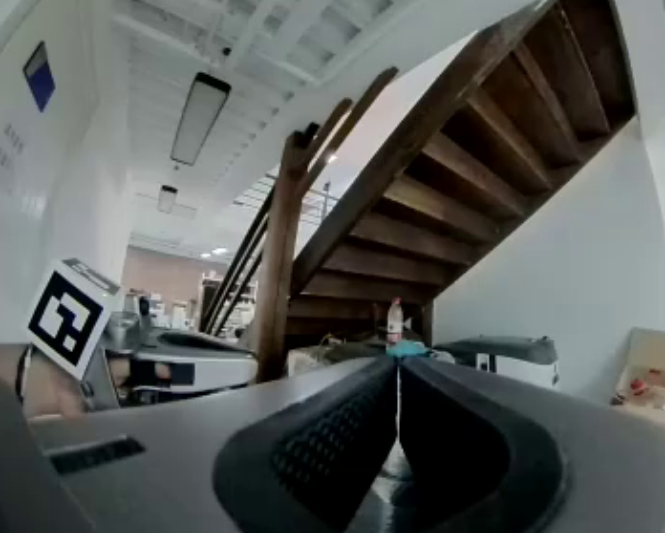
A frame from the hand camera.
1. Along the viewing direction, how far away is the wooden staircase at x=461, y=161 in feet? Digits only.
4.0
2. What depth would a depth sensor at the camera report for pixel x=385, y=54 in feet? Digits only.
3.4
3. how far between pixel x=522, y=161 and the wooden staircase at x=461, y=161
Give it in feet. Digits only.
1.3
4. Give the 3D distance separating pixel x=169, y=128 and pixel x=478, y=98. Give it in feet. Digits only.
8.5
